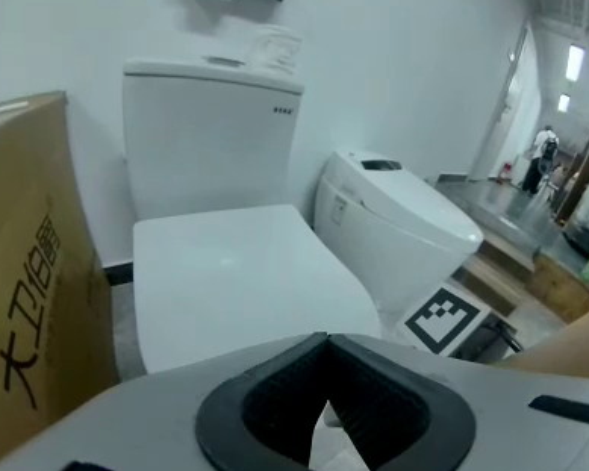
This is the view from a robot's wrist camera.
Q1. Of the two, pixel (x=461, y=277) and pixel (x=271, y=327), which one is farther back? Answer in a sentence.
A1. Pixel (x=461, y=277) is more distant.

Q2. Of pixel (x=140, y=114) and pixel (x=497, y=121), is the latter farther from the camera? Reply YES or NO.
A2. YES.

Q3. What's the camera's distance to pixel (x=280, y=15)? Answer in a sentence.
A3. It's 0.532 metres away.

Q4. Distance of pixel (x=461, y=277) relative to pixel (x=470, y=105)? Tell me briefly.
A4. About 1.408 metres, straight-line.

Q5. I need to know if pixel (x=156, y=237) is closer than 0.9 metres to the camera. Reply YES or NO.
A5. YES.

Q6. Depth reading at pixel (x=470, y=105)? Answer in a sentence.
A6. It's roughly 1.370 metres from the lens.

